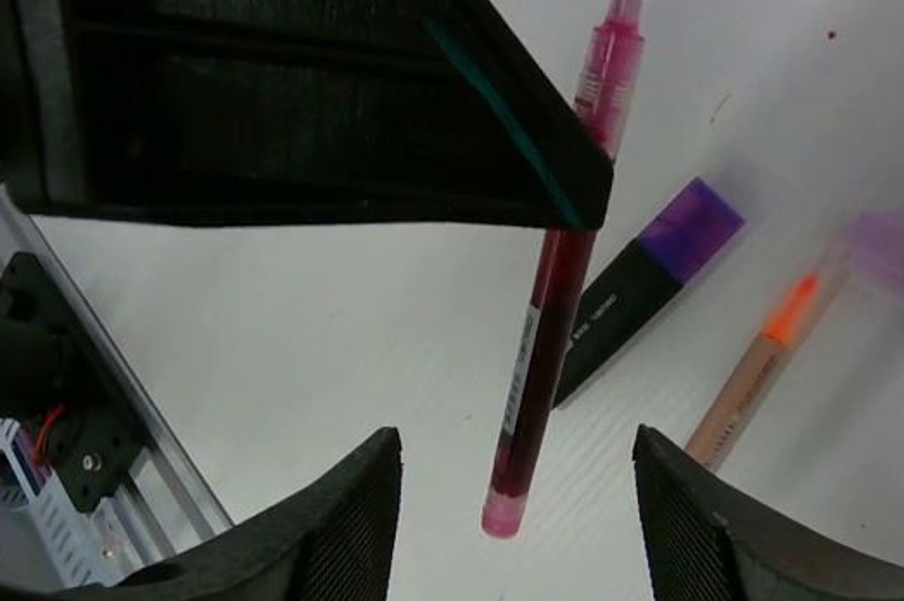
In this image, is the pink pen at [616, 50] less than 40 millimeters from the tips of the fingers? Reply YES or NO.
NO

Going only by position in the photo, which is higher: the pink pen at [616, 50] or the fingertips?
the pink pen at [616, 50]

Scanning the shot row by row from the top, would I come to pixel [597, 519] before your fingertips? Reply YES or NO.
NO

